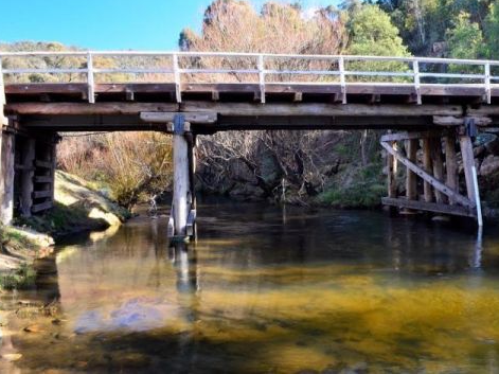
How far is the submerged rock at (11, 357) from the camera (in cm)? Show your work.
Edge pixels: (1, 357), (21, 357)
Actual span ≈ 20.1 cm
Apparent span = 21 - 1 = 20 px
Focal length ≈ 540 px
Distance from the camera = focal length · actual span / apparent span = 540 · 20.1 / 20 = 542.7 cm
